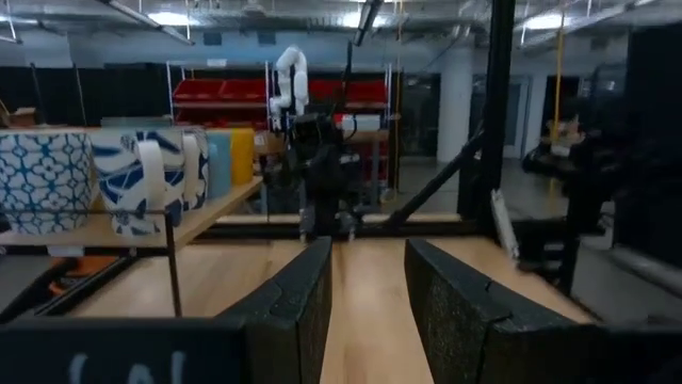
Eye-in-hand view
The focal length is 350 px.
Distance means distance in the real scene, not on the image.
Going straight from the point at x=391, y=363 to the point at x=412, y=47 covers 5.1 meters.
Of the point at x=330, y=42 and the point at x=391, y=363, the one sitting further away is the point at x=330, y=42.
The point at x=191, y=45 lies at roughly 4.6 meters from the camera.
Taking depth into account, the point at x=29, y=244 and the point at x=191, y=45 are 5.0 meters apart.
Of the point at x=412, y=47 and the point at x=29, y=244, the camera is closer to the point at x=29, y=244.
